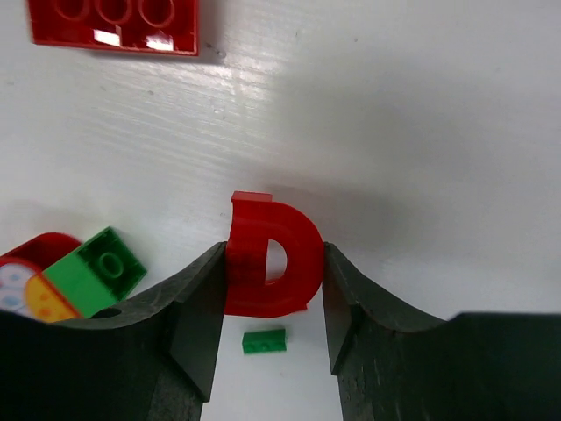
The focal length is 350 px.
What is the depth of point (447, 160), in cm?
16.0
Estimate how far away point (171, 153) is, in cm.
16.2
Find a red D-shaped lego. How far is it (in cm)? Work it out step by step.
Position in the image: (255, 281)
Edges: (270, 316), (279, 202)
Size in the image = sqrt((279 - 270)^2 + (316 - 202)^2) = 114 px
Physical size: about 4.7 cm
Depth = focal length * physical size / size in the image = 350 * 4.7 / 114 = 14.4 cm
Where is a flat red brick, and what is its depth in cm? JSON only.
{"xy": [115, 21], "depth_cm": 12.5}
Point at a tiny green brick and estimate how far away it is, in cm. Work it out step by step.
Position in the image: (264, 340)
Edges: (242, 343), (286, 339)
Size in the image = sqrt((286 - 242)^2 + (343 - 339)^2) = 44 px
Physical size: about 2.4 cm
Depth = focal length * physical size / size in the image = 350 * 2.4 / 44 = 19.1 cm
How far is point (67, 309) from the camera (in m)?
0.154
